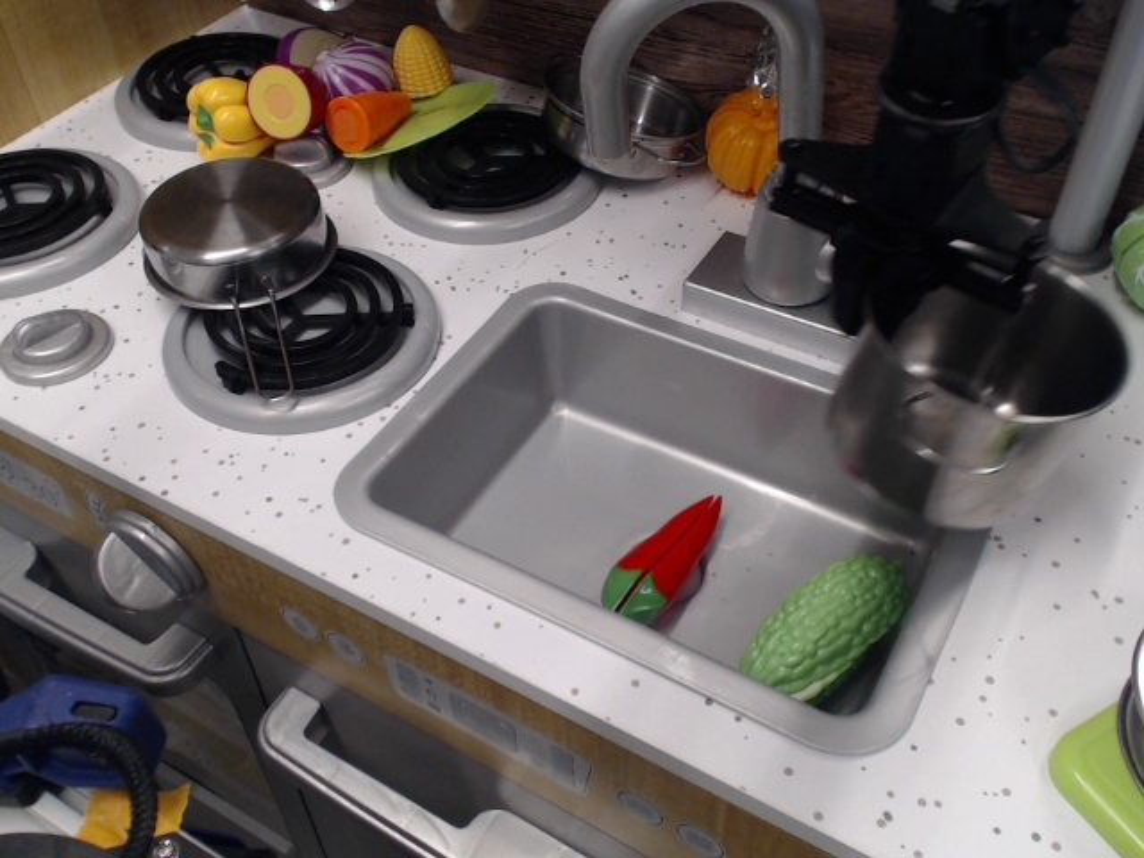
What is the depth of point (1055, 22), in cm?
32.9
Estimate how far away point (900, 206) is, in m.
0.377
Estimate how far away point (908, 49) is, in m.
0.338
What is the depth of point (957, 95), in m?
0.334
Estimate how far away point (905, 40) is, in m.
0.337
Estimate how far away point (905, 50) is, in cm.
33.9
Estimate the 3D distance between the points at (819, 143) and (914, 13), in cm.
7.8
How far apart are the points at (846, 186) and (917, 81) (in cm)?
5.3
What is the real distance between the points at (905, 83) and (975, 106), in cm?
2.3
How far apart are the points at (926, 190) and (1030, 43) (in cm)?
5.7
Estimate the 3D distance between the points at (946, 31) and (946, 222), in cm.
7.2
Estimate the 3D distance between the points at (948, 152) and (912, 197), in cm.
2.3
